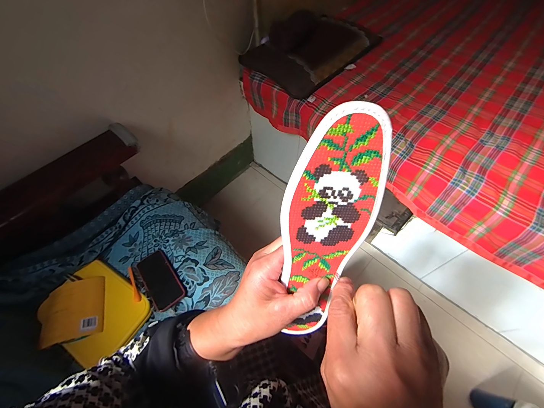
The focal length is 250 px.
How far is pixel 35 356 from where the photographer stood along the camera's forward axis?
0.554 metres

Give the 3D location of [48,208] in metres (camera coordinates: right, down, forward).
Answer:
(-0.568, 0.011, 0.626)

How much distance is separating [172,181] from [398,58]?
1.079 metres

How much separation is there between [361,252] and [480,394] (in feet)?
1.945

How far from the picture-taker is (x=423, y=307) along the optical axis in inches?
40.25

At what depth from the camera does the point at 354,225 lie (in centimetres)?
20.4

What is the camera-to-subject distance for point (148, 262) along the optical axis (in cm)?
71.1

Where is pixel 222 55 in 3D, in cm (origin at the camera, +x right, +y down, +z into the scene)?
(-16.9, -50.9, 84.4)

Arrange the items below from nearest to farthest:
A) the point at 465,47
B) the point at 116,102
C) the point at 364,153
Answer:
the point at 364,153 → the point at 116,102 → the point at 465,47

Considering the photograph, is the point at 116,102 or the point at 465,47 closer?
the point at 116,102

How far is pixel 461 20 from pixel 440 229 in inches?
45.25

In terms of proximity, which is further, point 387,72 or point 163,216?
point 387,72

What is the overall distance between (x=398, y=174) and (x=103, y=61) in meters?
0.866

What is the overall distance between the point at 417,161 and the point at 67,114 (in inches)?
38.00

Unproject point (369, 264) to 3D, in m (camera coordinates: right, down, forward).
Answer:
(0.442, 0.274, 1.117)

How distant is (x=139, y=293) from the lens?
0.645 m

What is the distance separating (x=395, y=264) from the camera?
1098 mm

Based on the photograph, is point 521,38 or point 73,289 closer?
point 73,289

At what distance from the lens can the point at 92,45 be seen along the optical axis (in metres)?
0.559

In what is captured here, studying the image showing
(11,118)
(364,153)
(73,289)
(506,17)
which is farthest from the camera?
(506,17)

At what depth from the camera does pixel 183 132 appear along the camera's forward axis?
0.923 meters

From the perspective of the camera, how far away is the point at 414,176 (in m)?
0.730

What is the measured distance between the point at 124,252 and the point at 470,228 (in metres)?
1.000
